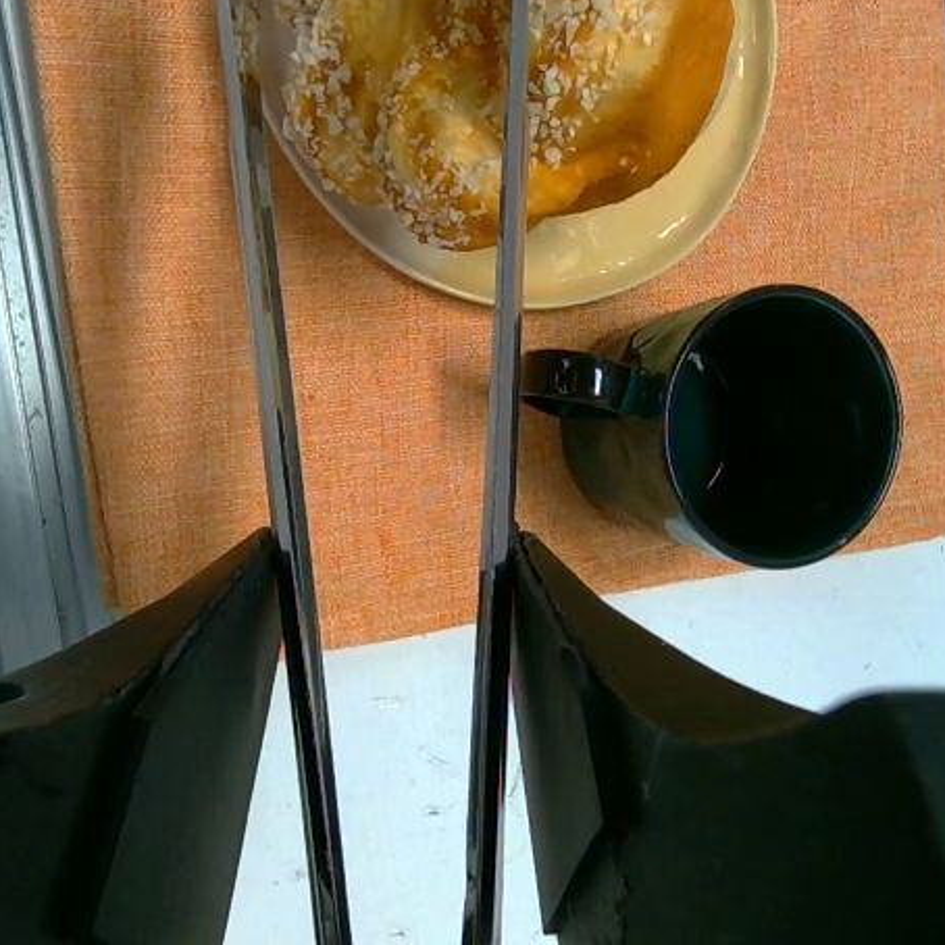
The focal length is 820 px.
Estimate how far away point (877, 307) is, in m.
0.346
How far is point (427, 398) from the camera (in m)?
0.304
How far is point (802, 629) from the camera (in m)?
0.372
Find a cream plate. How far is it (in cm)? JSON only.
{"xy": [583, 257], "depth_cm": 31.2}
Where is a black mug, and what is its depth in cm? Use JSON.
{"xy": [731, 425], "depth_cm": 33.1}
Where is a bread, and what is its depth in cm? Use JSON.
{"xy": [394, 82], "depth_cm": 19.9}
